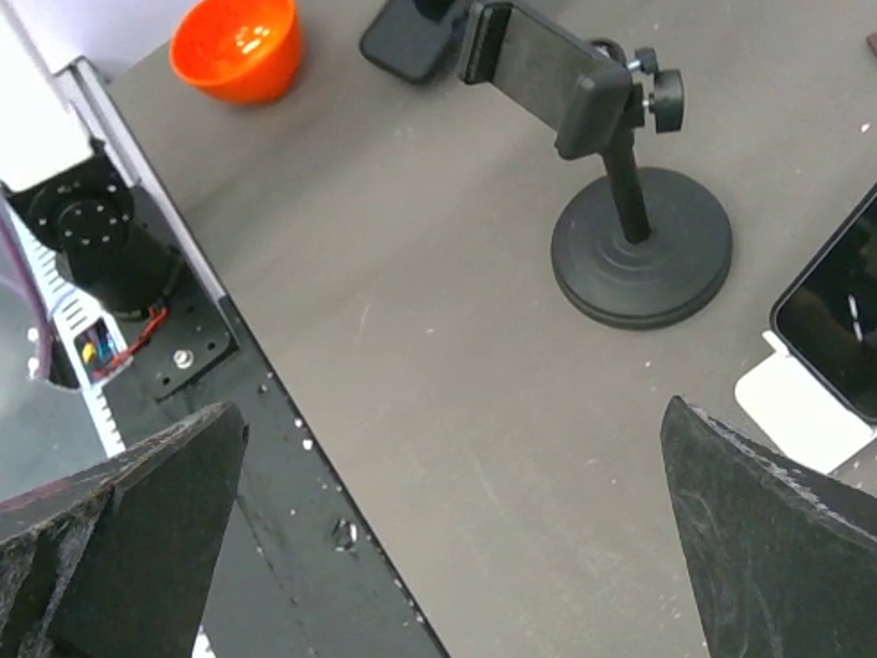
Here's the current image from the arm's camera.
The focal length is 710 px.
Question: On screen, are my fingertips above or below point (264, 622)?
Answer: The fingertips appear above point (264, 622) in the camera image.

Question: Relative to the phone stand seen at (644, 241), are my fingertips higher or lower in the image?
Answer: In the image, the fingertips appear lower than the phone stand seen at (644, 241).

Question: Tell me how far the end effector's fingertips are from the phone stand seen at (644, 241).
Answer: The fingertips are 31.3 cm from the phone stand seen at (644, 241).

